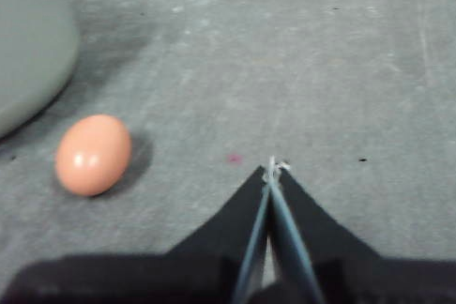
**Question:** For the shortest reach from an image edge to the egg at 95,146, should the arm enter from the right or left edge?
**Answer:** left

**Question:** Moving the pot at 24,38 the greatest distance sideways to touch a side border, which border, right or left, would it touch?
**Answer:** right

